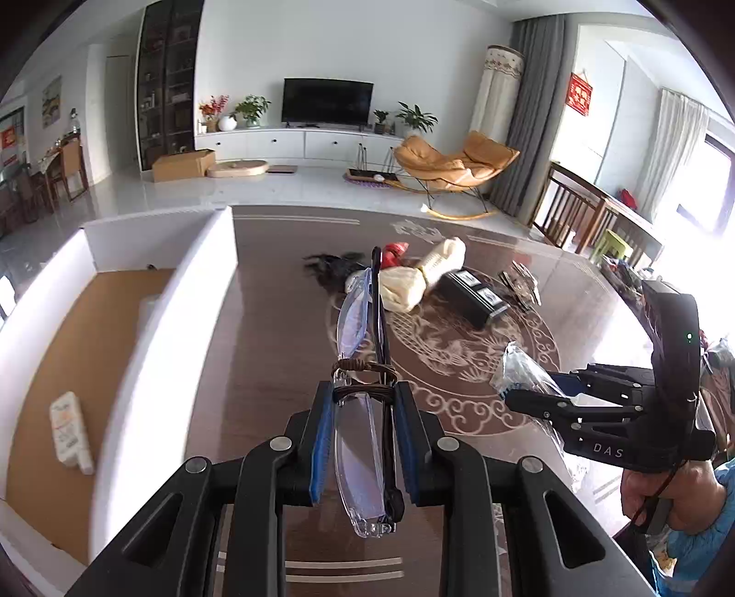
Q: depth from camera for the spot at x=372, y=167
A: That's 2.450 meters.
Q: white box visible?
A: yes
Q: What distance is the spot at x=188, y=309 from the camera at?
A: Close to 0.237 meters.
